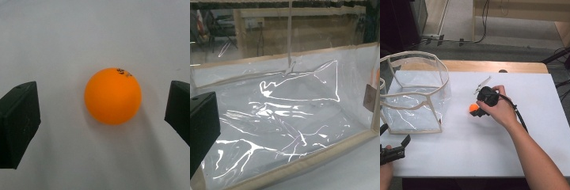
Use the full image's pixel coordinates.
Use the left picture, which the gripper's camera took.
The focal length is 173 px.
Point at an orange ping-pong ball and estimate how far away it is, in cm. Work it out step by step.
Pixel: (112, 96)
Edge pixels: (84, 96), (141, 96)
Apparent size = 141 - 84 = 57 px
True size ≈ 3.8 cm
Depth = focal length × true size / apparent size = 173 × 3.8 / 57 = 11.5 cm
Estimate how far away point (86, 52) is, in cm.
15.4
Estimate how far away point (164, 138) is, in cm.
13.3
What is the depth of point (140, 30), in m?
0.155
